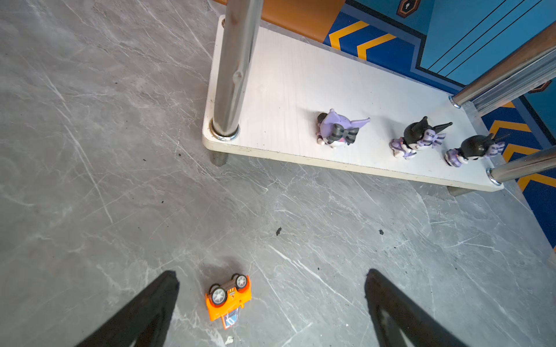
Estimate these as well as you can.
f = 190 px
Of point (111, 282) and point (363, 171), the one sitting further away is point (363, 171).
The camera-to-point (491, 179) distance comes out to 0.331 metres.
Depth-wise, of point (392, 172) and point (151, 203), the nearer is point (151, 203).
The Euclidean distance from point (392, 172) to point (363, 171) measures 0.045 metres.
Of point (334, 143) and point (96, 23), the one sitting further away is point (96, 23).
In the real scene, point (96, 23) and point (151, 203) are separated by 0.267 metres, point to point.
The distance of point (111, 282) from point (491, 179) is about 0.548 metres.
